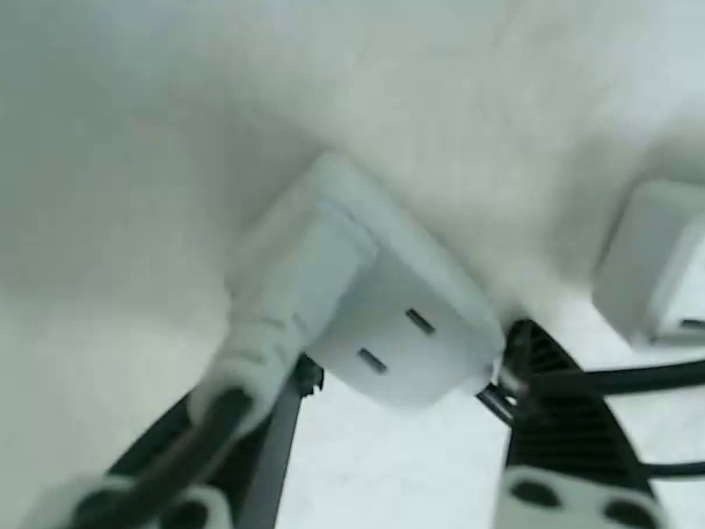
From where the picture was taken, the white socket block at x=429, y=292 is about 4 inches away.
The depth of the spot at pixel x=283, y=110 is 4 inches.
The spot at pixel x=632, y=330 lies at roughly 4 inches from the camera.
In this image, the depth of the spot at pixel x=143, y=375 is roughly 5 inches.
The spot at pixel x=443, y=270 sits 4 inches from the camera.
